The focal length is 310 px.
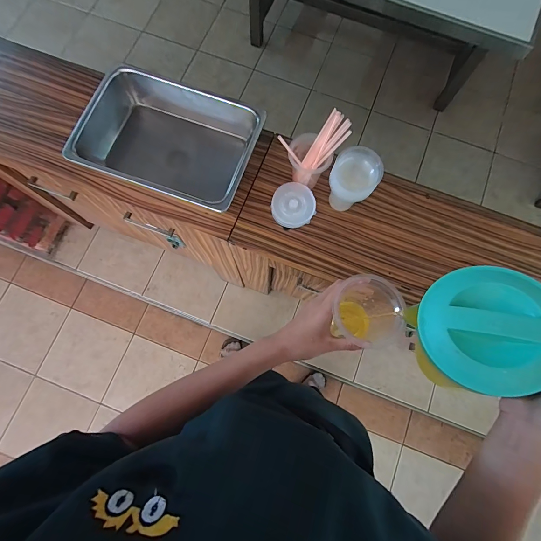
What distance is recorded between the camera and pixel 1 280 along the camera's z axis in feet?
4.183

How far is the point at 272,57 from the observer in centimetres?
148.4

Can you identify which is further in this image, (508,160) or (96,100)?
(508,160)

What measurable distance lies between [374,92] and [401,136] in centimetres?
24.9

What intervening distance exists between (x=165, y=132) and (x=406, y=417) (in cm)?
130.6

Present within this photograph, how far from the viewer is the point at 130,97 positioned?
0.726m

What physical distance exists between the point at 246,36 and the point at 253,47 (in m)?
0.077

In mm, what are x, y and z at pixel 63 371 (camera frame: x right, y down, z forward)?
(-825, 404, 1244)

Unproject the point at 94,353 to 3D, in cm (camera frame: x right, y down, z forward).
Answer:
(-71.2, 33.7, 126.7)

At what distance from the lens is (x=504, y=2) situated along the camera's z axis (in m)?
1.233

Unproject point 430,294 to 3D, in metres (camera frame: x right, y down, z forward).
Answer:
(0.163, 0.025, 0.319)

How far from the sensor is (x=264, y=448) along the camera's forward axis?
0.251 meters

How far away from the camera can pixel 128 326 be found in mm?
1290

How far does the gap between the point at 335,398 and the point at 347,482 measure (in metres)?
1.100

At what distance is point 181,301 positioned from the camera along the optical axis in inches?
48.43

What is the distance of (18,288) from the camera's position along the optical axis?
50.75 inches

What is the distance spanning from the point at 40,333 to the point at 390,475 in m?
1.492

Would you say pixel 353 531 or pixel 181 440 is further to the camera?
pixel 181 440

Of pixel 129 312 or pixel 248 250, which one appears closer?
pixel 248 250

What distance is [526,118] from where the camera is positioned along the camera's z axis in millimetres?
1416

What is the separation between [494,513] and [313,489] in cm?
19.6

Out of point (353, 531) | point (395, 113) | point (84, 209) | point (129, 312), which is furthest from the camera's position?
point (395, 113)

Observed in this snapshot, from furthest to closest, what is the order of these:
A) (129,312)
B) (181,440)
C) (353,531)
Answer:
(129,312)
(181,440)
(353,531)
